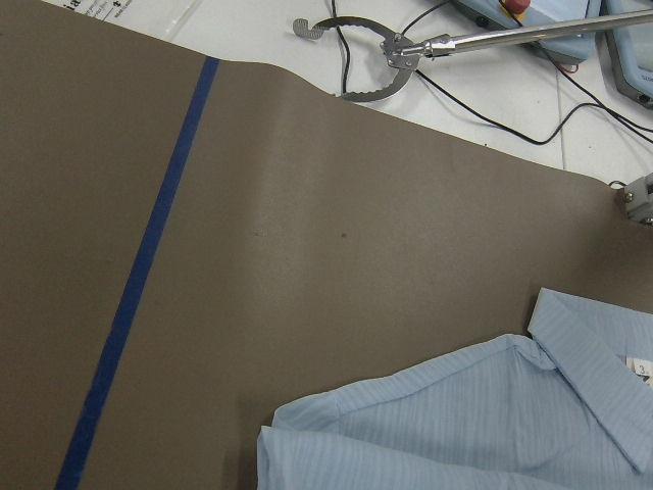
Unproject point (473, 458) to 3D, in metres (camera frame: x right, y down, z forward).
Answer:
(0.092, 0.133, 0.298)

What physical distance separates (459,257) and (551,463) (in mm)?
149

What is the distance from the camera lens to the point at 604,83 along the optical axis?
0.663 metres

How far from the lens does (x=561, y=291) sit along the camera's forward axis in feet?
1.204

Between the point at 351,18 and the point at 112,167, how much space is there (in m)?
0.358

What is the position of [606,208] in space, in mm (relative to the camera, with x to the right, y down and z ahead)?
(244, -34, 414)

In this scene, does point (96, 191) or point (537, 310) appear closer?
point (96, 191)

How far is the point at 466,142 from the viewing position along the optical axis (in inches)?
15.65

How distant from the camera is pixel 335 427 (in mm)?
281

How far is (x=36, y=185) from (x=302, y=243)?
0.542 feet

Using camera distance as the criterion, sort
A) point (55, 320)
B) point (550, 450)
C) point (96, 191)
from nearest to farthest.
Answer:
point (55, 320) < point (96, 191) < point (550, 450)

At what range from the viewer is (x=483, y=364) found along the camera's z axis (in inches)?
12.73

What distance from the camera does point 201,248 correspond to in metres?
0.298

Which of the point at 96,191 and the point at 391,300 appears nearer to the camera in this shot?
the point at 96,191

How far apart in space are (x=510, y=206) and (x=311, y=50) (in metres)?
0.289

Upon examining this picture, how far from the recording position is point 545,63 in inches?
25.24

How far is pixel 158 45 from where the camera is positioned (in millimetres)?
346

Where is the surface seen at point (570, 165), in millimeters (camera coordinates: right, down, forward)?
(299, -101, 582)

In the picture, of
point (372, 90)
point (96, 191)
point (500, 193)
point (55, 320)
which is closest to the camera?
point (55, 320)

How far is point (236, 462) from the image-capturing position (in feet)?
0.851

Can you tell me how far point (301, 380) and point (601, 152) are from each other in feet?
1.728

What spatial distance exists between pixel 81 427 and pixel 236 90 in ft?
0.791

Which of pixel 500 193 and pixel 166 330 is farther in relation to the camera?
pixel 500 193
